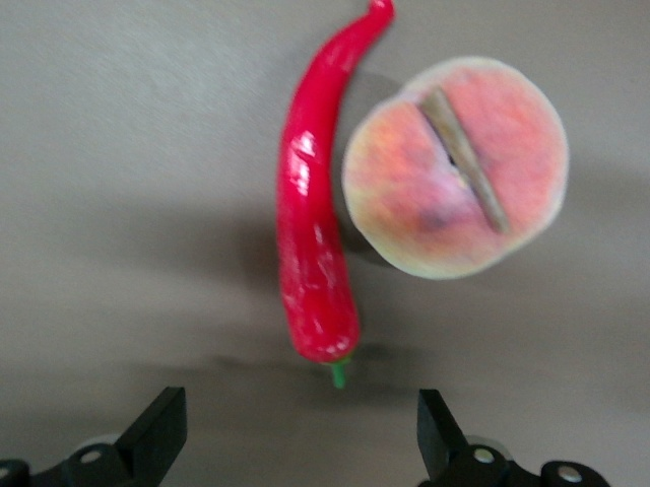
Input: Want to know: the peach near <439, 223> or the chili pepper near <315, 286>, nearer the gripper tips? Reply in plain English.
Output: The closer one is the chili pepper.
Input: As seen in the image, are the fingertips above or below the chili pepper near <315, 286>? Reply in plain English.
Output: In the image, the fingertips are below the chili pepper near <315, 286>.
